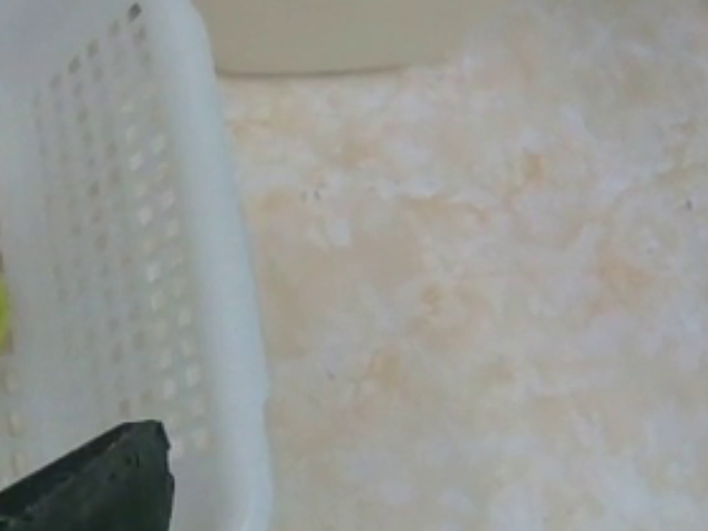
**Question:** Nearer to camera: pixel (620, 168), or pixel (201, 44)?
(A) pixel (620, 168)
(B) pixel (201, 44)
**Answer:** B

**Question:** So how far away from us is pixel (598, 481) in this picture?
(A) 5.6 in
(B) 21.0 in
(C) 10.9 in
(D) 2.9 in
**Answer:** B

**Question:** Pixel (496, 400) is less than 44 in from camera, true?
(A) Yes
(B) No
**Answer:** A

